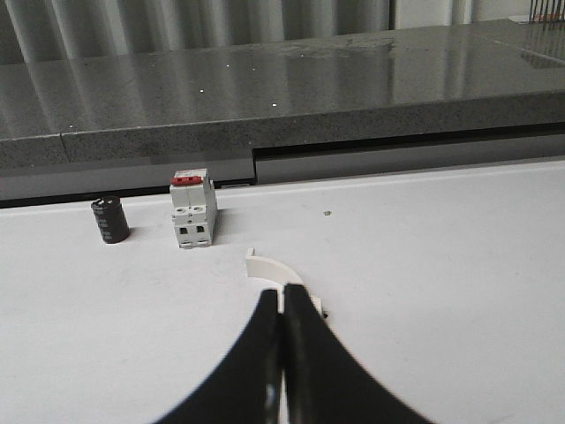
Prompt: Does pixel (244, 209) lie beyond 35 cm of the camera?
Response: Yes.

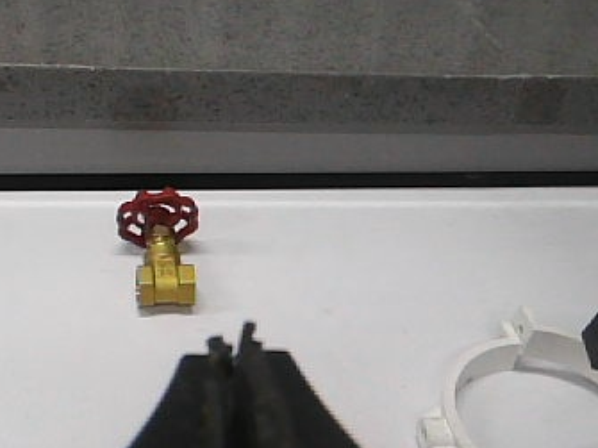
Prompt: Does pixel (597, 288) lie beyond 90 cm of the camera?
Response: No.

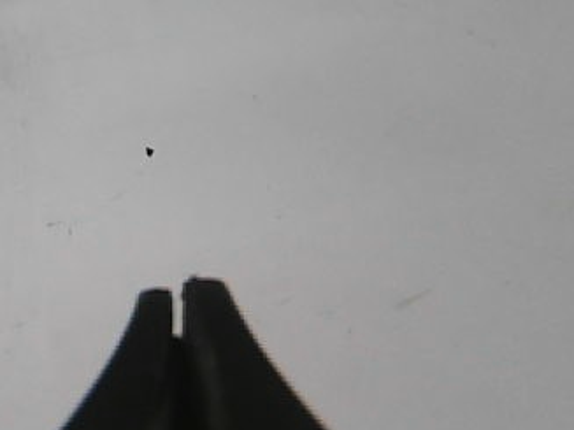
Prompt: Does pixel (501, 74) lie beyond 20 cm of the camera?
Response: Yes.

